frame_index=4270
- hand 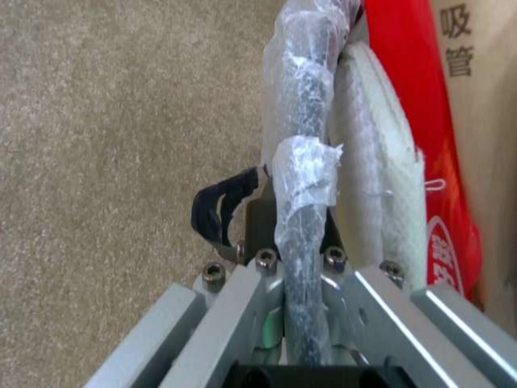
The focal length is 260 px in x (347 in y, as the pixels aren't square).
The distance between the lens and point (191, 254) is 31.4 cm.
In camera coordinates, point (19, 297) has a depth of 24.5 cm.
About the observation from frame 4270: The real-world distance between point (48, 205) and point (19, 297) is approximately 7.0 cm.
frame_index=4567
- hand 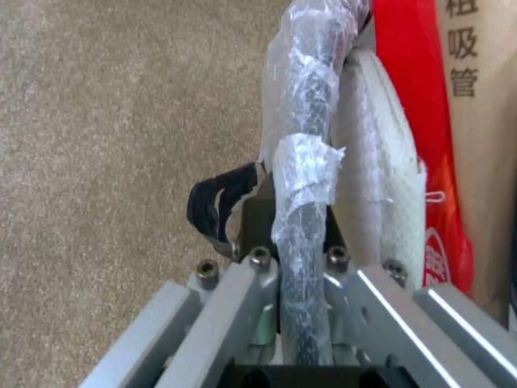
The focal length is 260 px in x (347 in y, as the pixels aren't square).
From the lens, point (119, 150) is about 32.7 cm away.
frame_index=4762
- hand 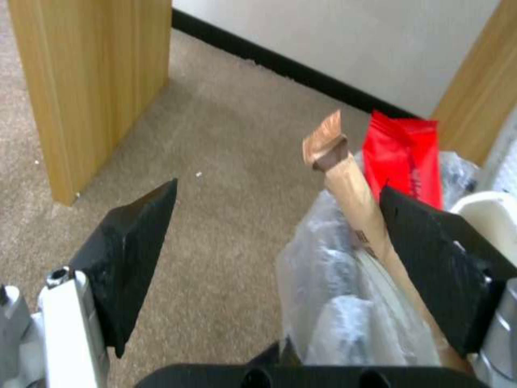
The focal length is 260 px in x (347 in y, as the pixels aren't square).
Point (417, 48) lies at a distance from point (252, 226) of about 78.9 cm.
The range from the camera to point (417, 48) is 87.8 cm.
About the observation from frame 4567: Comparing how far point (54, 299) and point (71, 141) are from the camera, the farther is point (71, 141).
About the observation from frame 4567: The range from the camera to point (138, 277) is 30.0 cm.
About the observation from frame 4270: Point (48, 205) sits 27.2 cm from the camera.
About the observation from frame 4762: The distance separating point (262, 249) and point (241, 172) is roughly 15.8 cm.
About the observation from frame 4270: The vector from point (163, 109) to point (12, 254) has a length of 19.6 cm.
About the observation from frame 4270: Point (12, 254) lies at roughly 25.1 cm from the camera.
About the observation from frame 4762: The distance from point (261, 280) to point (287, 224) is 12.4 cm.
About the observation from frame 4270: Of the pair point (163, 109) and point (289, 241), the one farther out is point (163, 109).
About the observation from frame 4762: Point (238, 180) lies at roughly 56.3 cm from the camera.
